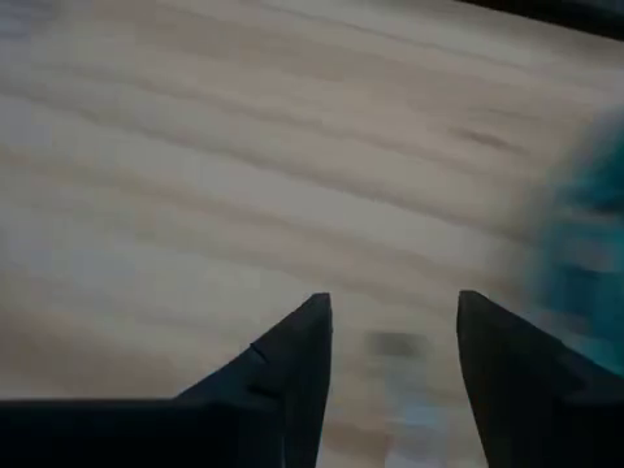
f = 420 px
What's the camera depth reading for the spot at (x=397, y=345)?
Estimated at 213 mm.
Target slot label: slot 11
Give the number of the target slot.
The target slot is number 11.
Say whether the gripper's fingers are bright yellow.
No, the gripper's fingers are black.
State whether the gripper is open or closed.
It is open
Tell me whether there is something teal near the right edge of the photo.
Yes, there is
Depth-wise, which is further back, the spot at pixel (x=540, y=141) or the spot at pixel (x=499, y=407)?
Probably the spot at pixel (x=540, y=141).
